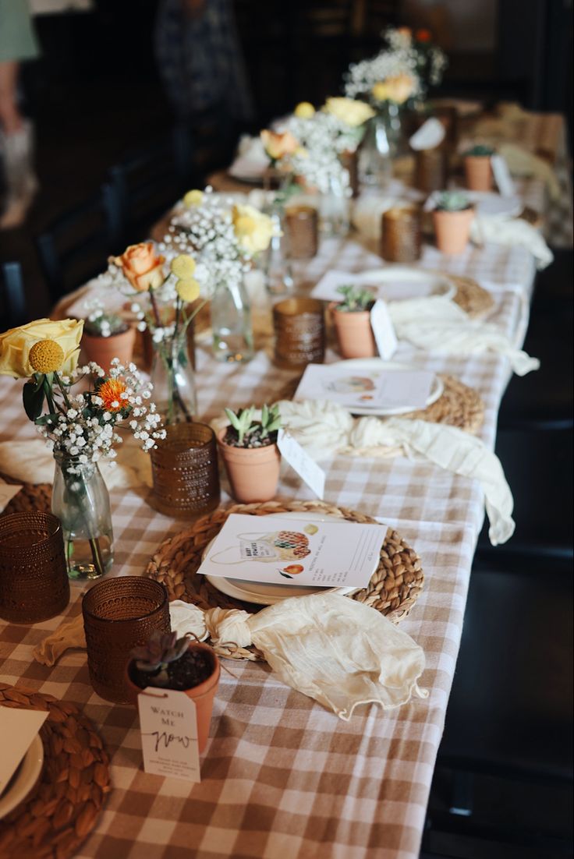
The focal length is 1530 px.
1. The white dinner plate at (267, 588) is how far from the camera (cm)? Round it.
168 centimeters.
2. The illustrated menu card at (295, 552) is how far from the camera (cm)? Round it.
172 centimeters.
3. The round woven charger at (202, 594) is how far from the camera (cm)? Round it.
169 centimeters.
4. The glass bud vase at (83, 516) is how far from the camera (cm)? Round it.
172 centimeters.
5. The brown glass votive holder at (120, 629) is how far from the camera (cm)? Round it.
151 centimeters.
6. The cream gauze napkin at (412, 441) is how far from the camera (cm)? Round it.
197 centimeters.
